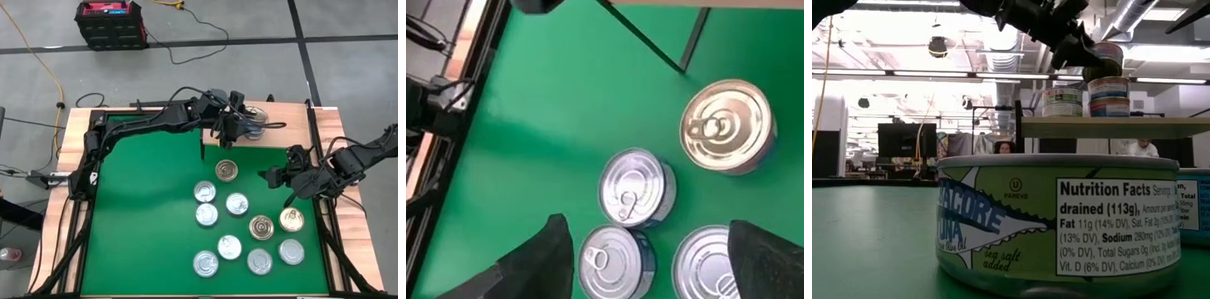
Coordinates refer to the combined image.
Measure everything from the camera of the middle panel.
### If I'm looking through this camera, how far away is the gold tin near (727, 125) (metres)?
0.331m

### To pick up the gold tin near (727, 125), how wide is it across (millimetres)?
89mm

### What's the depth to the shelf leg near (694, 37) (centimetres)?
42.4cm

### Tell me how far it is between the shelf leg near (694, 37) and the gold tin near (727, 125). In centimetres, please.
14.8cm

